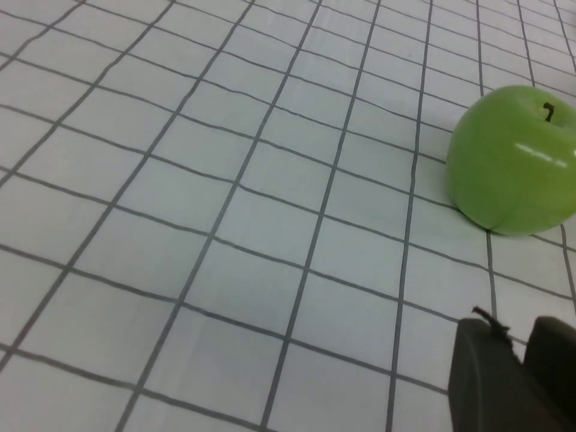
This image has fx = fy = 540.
I'd like the distance from the camera to pixel 83,351. I need it in m. Reply in plain English.
Seen from the camera, pixel 83,351 lies at a depth of 0.210 m.
Pixel 209,405 or pixel 407,224, farther from camera? Reply in plain English.
Of pixel 209,405 and pixel 407,224, the one with the larger depth is pixel 407,224.
What distance separates pixel 191,287 from the camera (m)? Reply in plain English.
Pixel 191,287 appears at a camera distance of 0.240 m.
